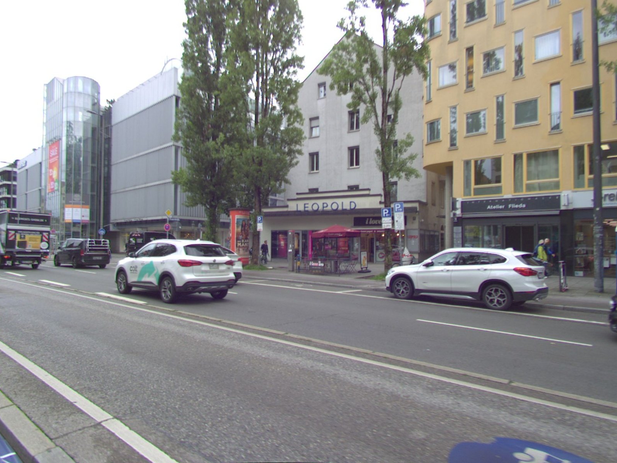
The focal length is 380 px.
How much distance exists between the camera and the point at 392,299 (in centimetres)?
1213

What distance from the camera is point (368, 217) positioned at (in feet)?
100.0

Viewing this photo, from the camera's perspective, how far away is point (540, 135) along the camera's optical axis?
65.5 ft

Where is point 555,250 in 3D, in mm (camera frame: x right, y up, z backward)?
(12014, -922, -19720)

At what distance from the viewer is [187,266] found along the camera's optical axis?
9.20 meters

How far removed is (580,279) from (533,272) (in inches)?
353

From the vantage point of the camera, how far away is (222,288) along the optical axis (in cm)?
918

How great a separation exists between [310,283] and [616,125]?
15.2 m

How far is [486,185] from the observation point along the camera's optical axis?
2149cm

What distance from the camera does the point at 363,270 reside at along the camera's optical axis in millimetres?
23670

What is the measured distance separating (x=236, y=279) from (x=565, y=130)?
59.4ft

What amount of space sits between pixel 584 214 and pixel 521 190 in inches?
116

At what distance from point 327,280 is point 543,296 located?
918 cm

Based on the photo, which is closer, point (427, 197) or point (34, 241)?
point (34, 241)

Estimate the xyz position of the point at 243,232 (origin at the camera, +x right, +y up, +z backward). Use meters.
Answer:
(-4.46, -0.07, -26.00)

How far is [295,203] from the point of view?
33204 mm

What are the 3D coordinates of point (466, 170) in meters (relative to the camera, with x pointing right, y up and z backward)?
(8.87, 3.34, -22.44)

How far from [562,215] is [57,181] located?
186 ft

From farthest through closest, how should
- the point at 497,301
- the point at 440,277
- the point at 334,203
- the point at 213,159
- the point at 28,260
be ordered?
the point at 334,203 → the point at 213,159 → the point at 28,260 → the point at 440,277 → the point at 497,301

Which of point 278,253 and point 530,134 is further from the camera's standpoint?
point 278,253

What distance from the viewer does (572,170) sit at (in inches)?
751

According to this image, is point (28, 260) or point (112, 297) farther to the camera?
point (28, 260)

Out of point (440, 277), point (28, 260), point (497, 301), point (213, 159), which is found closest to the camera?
point (497, 301)
